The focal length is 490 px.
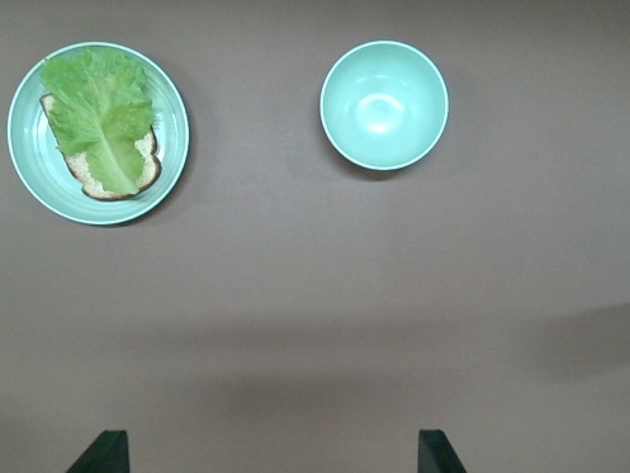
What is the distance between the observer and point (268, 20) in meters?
0.57

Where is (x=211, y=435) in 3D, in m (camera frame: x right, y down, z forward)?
(-0.125, 0.239, 0.577)

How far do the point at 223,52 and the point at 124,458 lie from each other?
1.666ft

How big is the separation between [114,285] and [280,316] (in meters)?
0.20

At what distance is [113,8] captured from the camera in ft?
1.84

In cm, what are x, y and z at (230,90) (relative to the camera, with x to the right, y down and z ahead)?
(-9.8, -16.7, 56.9)

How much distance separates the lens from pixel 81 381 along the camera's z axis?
22.44 inches

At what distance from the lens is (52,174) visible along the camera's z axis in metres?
0.55

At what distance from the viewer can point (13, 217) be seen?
0.56 metres

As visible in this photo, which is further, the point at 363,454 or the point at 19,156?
the point at 363,454

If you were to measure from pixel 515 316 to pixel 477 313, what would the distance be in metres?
0.05

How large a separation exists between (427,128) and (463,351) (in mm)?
264

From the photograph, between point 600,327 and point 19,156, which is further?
point 600,327

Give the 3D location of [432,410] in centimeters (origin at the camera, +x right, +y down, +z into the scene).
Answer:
(14.2, 20.9, 58.5)

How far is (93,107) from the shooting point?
53.1 centimetres

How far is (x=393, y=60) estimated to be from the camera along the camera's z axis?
1.775 feet

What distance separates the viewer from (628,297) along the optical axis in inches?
23.24

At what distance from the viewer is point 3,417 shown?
22.36 inches

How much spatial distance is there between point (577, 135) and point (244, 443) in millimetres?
538

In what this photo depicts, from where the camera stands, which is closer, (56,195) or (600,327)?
(56,195)

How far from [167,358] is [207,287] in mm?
97
